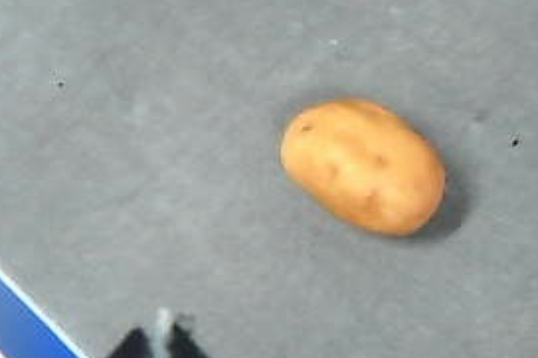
- What would you say the width of the potato near column 349, row 149 is?
Options: 2.4 inches | 1.4 inches
- 2.4 inches
- Estimate depth: the potato near column 349, row 149.
Options: 10.0 inches | 18.3 inches | 61.5 inches | 33.6 inches
- 18.3 inches
- Tell me how long the potato near column 349, row 149 is, end to end.
Options: 3.5 inches | 7.2 inches | 14.9 inches | 30.8 inches
- 3.5 inches
